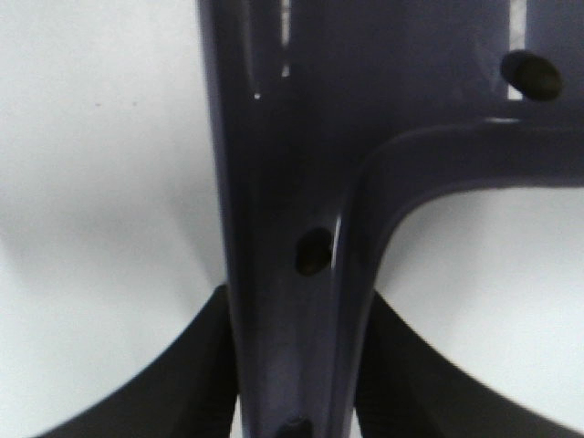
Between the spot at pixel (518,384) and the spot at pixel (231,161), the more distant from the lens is the spot at pixel (518,384).
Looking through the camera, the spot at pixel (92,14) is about 0.086 m away.
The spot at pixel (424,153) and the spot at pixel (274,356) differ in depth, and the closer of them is the spot at pixel (424,153).
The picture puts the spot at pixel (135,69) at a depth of 0.092 m.
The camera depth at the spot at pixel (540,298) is 0.125 m.
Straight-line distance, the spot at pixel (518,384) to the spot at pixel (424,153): 0.087 m.
